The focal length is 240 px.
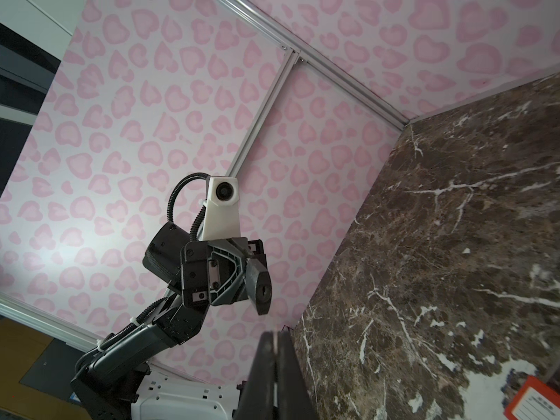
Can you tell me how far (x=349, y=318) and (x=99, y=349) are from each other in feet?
1.603

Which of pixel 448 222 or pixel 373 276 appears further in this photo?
pixel 373 276

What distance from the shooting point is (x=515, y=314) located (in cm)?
27.5

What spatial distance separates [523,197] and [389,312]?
25.5 cm

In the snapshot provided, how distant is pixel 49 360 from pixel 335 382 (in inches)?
35.74

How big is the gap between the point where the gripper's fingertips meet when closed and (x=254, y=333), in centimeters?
78.8

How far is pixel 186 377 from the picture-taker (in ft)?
2.562

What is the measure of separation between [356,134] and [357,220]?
268 millimetres

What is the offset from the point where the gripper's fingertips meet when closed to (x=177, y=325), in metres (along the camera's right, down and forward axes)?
(-0.148, 0.109, 0.250)

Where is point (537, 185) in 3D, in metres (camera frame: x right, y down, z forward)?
(0.339, -0.031, 0.319)

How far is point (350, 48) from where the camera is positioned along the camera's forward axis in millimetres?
615

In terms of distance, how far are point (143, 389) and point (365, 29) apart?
83.6 cm

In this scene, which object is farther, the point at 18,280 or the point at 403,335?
the point at 18,280

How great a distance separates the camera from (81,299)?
705 millimetres

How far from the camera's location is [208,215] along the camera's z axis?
0.289 m

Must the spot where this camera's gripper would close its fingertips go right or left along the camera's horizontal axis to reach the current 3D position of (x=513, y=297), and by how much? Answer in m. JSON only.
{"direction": "right", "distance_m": 0.278}

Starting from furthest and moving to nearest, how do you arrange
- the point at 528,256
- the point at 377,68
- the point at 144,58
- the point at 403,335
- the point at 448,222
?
the point at 144,58, the point at 377,68, the point at 448,222, the point at 403,335, the point at 528,256

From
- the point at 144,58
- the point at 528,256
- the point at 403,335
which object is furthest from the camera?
the point at 144,58

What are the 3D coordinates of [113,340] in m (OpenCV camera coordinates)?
(-0.294, 0.214, 0.405)

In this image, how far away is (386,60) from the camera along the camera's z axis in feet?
1.919

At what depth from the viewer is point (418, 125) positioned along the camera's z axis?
2.128 feet

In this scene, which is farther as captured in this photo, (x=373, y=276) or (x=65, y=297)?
(x=65, y=297)

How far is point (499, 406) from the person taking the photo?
0.250m

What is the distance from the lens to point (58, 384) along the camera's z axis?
73.4 centimetres

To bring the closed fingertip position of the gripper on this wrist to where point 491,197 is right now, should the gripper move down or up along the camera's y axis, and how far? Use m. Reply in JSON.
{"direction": "up", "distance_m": 0.069}

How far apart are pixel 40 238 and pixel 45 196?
117 millimetres

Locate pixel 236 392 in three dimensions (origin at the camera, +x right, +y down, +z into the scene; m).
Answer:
(-0.087, 0.343, 0.468)
